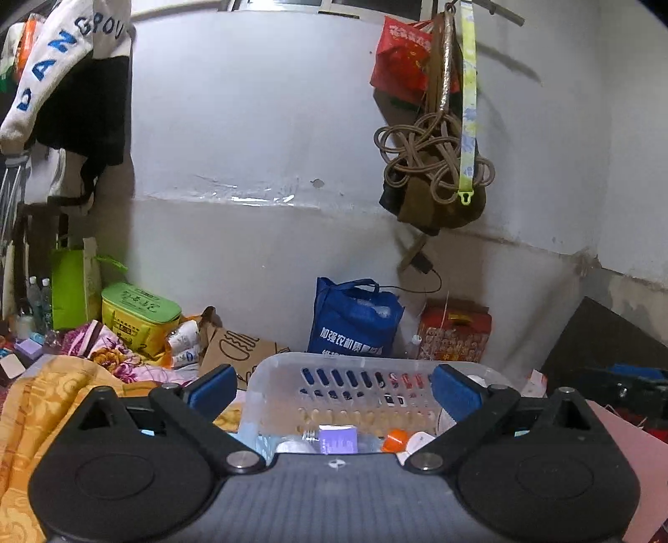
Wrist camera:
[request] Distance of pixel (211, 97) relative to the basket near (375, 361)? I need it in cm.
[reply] 92.5 centimeters
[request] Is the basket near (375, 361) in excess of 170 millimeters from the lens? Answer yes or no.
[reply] Yes
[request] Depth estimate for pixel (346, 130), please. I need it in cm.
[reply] 84.1 centimeters
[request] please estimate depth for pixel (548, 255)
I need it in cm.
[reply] 99.8 centimeters
